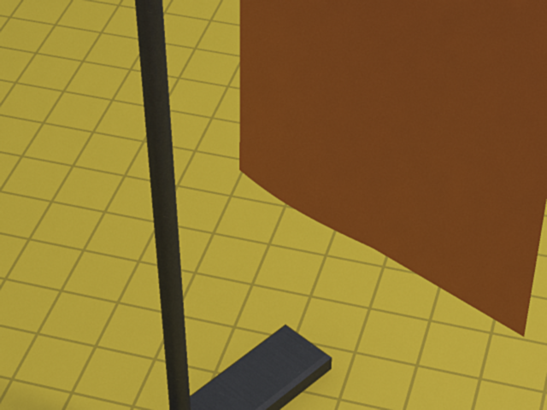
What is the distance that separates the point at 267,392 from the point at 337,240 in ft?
0.38

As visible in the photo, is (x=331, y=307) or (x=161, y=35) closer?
(x=161, y=35)

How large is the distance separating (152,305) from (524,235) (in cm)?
34.6

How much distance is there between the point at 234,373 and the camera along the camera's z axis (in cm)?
66.6

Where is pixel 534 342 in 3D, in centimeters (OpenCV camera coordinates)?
(12.4, 6.6, 69.5)

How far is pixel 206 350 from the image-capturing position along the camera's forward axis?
0.69m

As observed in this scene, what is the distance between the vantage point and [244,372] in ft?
2.19

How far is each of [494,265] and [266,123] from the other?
0.279 ft

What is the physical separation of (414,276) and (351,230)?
11.33 inches

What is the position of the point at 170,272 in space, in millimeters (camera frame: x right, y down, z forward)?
(-40, 26, 567)

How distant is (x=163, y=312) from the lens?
1.915ft

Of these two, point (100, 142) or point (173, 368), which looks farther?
point (100, 142)

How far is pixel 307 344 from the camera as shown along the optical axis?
26.74 inches

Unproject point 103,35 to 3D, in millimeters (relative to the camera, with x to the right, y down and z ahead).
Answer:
(-102, -102, 881)

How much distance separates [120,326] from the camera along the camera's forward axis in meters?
0.70

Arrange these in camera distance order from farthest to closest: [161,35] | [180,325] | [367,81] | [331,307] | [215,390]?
1. [331,307]
2. [215,390]
3. [180,325]
4. [161,35]
5. [367,81]

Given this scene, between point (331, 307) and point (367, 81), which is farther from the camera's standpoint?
point (331, 307)

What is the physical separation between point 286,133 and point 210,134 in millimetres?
372

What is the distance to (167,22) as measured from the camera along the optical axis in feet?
2.92

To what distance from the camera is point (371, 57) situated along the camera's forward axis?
401 millimetres

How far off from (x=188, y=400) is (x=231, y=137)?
224 millimetres

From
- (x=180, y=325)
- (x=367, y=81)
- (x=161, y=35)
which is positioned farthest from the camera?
(x=180, y=325)

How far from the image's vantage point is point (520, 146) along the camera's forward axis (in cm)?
37.9
